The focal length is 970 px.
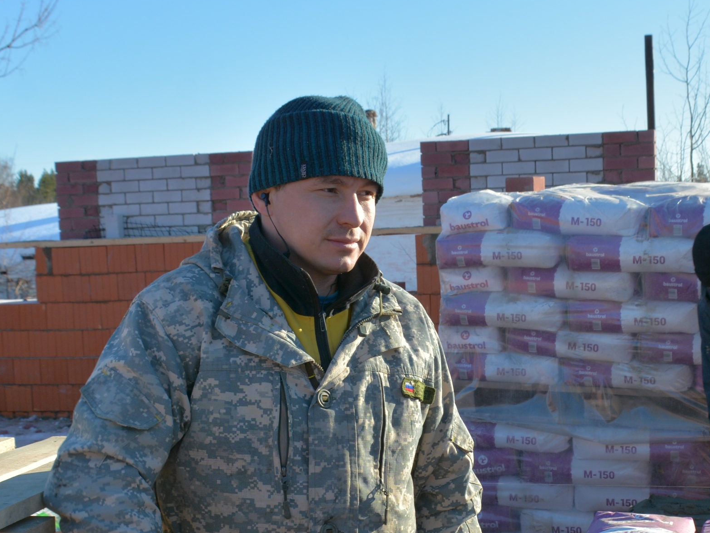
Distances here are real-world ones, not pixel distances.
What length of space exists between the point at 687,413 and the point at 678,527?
129 cm

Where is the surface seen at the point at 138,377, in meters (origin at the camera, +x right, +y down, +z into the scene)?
(-0.39, 0.21, 1.82)

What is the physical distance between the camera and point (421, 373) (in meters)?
2.13

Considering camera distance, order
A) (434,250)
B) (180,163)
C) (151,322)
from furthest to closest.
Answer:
(180,163), (434,250), (151,322)

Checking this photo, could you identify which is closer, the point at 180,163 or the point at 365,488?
the point at 365,488

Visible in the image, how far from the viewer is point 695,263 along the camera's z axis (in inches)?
150

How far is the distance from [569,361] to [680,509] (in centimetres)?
107

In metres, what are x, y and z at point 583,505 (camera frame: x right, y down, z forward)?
(1.13, 1.18, 4.67)

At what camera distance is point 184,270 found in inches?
79.5

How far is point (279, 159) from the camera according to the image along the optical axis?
6.78 ft

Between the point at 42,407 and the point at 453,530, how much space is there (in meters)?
7.40

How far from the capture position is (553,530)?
4669 millimetres

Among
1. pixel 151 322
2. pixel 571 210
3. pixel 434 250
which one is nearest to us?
pixel 151 322

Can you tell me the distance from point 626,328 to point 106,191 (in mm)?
5811

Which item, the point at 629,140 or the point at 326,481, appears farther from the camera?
the point at 629,140

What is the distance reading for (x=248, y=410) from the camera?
188cm

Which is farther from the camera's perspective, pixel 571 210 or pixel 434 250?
pixel 434 250

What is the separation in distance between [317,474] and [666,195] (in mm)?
3280

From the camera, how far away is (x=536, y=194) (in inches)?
193

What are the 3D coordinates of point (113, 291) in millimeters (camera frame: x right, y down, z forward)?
(-2032, 232, 8512)

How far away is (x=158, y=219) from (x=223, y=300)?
7.16 meters

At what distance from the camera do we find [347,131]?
6.77 ft

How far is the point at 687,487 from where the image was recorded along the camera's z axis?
446 cm
